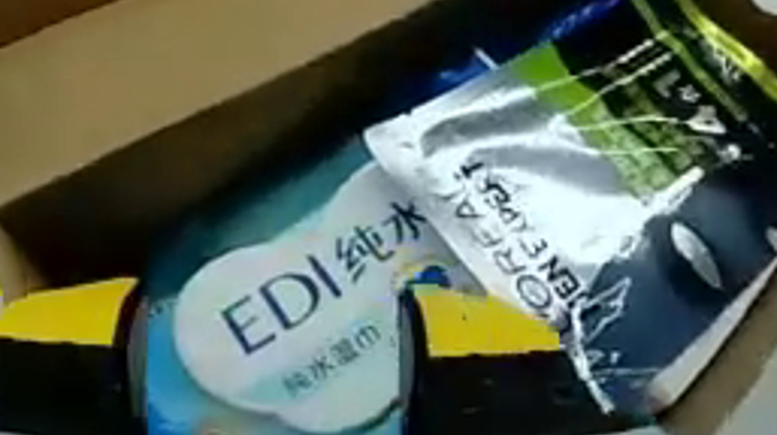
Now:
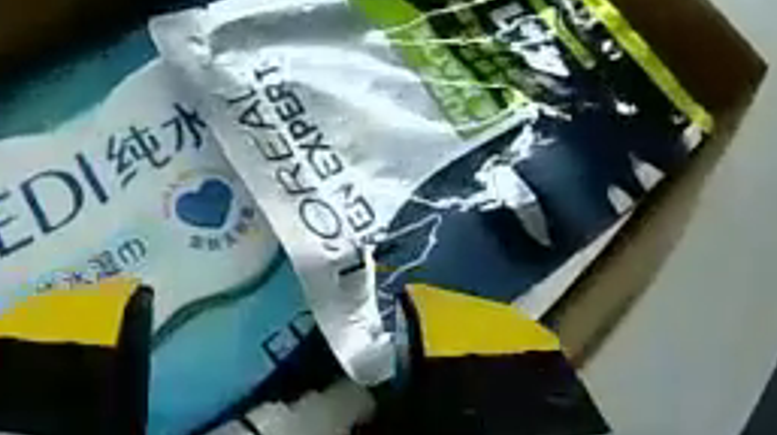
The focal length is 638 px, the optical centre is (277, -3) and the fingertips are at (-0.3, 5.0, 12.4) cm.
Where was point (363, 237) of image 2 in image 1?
[569, 302]
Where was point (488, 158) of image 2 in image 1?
[665, 219]
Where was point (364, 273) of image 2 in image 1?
[573, 333]
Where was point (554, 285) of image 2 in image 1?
[725, 323]
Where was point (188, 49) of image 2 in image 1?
[401, 154]
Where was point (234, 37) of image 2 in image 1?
[441, 138]
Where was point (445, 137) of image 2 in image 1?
[630, 206]
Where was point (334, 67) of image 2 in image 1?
[529, 155]
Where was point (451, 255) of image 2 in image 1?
[642, 308]
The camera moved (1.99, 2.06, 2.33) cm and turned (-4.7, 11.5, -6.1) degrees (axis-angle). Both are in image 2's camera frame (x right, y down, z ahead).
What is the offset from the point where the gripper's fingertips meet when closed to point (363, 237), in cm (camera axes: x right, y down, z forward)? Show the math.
Match in image 1: (569, 302)
Lens distortion: too large to triangulate
Estimated depth ≈ 14.4 cm
Right of the camera ≈ 2.1 cm
Down from the camera ≈ 5.7 cm
Offset = (right, down, depth) - fingertips = (2.1, 5.7, 14.4) - (-0.3, 5.0, 12.4) = (2.4, 0.7, 2.0) cm
Would the fingertips close on that exact spot? no
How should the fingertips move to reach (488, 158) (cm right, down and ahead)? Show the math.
Match in image 1: (665, 219)
Lens distortion: too large to triangulate
Estimated depth ≈ 16.3 cm
Right of the camera ≈ 5.7 cm
Down from the camera ≈ 4.4 cm
Offset = (right, down, depth) - fingertips = (5.7, 4.4, 16.3) - (-0.3, 5.0, 12.4) = (6.0, -0.6, 3.9) cm
Would the fingertips close on that exact spot? no
